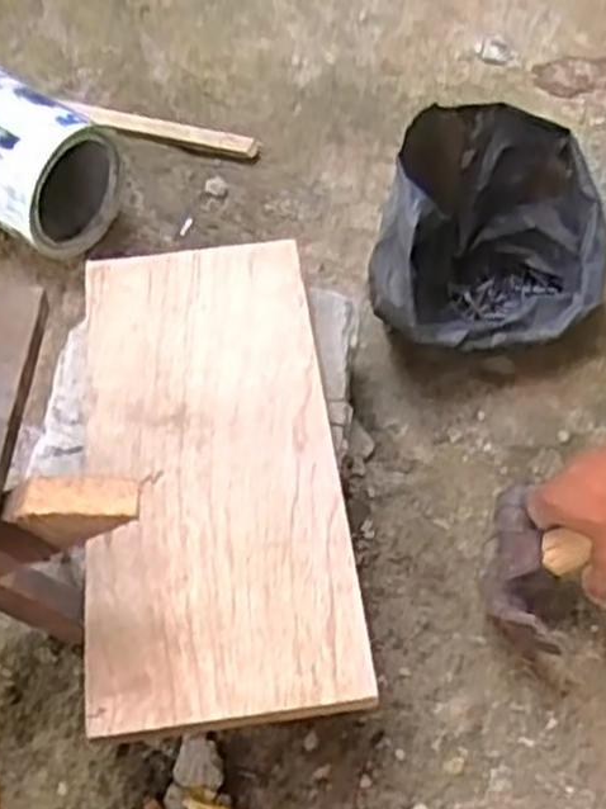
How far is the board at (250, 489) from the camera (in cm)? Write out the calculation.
Edge pixels: (173, 252), (229, 729)
Physical size ≈ 29.3 cm
Size in pixels = √((229 - 173)² + (729 - 252)²) = 480 px
Focal length ≈ 960 px
Distance = focal length · physical size / size in pixels = 960 · 29.3 / 480 = 58.6 cm
